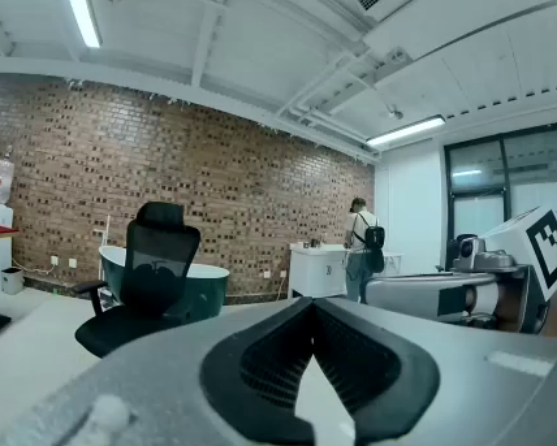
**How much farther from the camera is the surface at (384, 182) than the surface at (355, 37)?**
approximately 2.05 meters

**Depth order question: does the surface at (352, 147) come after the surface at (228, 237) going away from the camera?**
yes

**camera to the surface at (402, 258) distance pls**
approximately 2.90 meters

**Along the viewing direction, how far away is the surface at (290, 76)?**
approximately 2.01 meters

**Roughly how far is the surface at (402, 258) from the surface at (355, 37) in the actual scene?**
approximately 3.19 meters

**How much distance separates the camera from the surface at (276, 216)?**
approximately 2.67 meters

